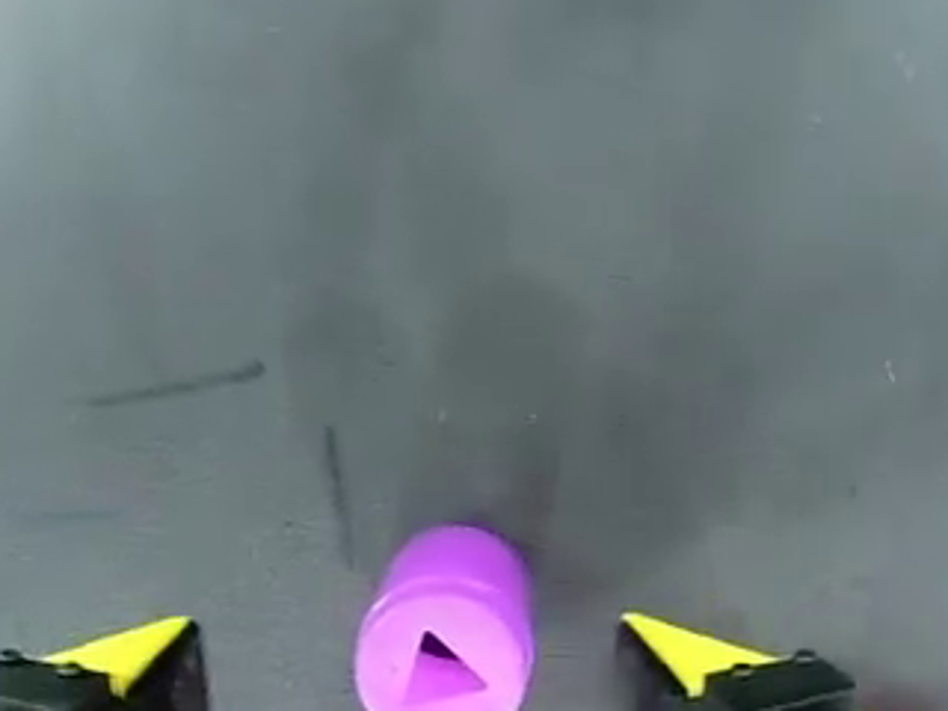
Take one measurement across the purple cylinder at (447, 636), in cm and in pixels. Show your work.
True span: about 2.9 cm
Endpoints: (359, 636), (531, 636)
Span in the image = 531 - 359 = 172 px
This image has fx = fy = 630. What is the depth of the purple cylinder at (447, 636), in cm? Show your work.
Depth = focal length * true span / span in the image = 630 * 2.9 / 172 = 10.6 cm
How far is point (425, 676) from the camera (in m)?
0.100
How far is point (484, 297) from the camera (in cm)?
15.0
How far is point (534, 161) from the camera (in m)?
0.148
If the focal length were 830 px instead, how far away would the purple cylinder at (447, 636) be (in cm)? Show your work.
Depth = focal length * true span / span in the image = 830 * 2.9 / 172 = 14.0 cm
